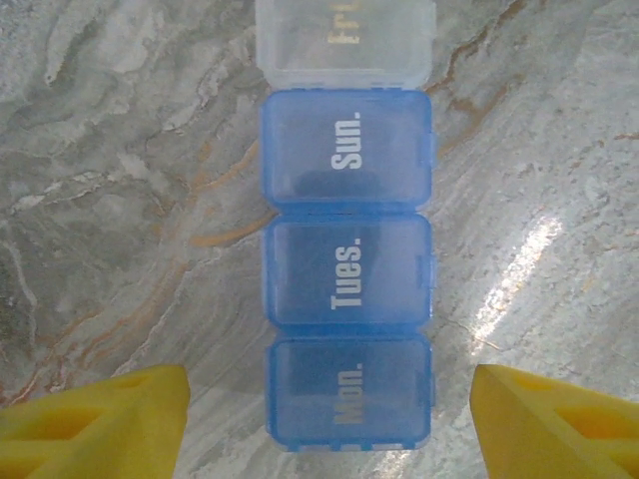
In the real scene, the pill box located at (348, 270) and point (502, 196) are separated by 0.05 m, point to point.
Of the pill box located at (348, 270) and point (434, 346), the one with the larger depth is point (434, 346).
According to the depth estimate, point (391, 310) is 0.09 m from the camera.
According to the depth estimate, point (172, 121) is 0.11 m from the camera.
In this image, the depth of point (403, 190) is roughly 0.09 m.
